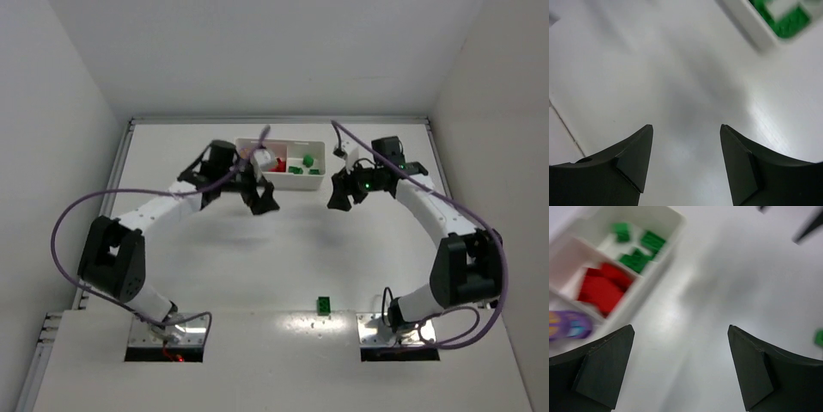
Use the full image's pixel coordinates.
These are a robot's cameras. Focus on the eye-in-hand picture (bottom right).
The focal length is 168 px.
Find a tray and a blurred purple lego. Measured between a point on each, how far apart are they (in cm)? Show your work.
Tray: pixel (661, 261), depth ≈ 26.6 cm
Blurred purple lego: pixel (568, 326), depth ≈ 24.8 cm
Gap across the image ≈ 17.0 cm
Depth gap = 26.6 − 24.8 = 1.8 cm
Total distance = √(gap across the image² + depth gap²) = √(17.0² + 1.8²) = 17.1 cm
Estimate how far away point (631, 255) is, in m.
0.321
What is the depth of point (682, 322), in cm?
32.9
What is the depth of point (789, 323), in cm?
36.9
